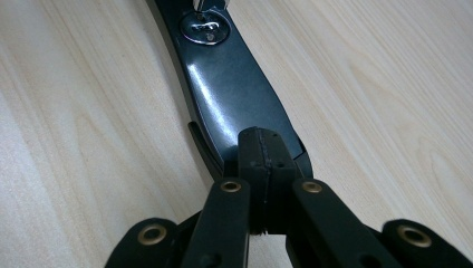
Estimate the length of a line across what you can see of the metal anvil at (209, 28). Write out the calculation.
Real size ≈ 2.6 cm
Edge pixels: (181, 28), (229, 28)
Apparent size = 229 - 181 = 48 px
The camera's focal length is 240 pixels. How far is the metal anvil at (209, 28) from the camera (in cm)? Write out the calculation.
Depth = focal length × real size / apparent size = 240 × 2.6 / 48 = 13.0 cm
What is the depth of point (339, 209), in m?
0.061
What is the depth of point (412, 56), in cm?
21.7
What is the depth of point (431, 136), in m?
0.187
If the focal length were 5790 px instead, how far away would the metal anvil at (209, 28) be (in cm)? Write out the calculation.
Depth = focal length × real size / apparent size = 5790 × 2.6 / 48 = 313.6 cm
